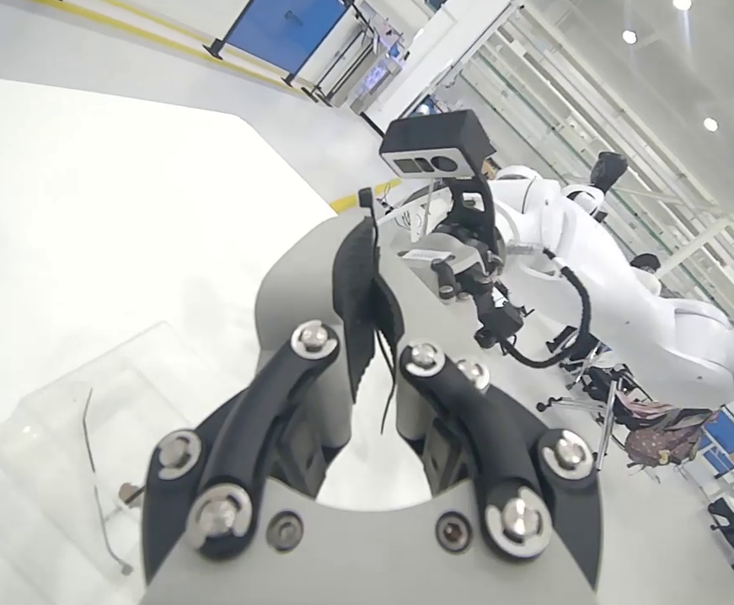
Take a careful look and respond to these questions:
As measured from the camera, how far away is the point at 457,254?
289 millimetres

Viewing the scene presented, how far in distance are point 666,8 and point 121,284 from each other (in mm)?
5221

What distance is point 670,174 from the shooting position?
4517 millimetres

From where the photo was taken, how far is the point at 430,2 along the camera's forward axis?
428.1 cm

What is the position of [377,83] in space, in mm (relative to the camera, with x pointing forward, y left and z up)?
(4335, -127, 2511)

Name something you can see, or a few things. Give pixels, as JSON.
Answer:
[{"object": "thin black zip tie", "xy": [367, 201]}]

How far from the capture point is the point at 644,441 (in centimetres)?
254.2

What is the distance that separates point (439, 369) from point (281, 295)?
0.136 feet

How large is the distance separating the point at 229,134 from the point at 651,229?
5.539 metres

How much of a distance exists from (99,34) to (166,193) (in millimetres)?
2216

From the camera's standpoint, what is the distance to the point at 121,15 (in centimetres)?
202.4

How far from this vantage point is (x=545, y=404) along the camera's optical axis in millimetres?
2963

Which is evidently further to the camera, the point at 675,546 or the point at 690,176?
the point at 690,176

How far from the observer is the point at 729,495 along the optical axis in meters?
3.914

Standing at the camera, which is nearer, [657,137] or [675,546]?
[675,546]

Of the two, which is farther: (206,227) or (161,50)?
(161,50)

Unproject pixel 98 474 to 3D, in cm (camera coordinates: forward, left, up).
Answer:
(21.5, 13.9, -8.9)

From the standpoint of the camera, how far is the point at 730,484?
393.8 cm
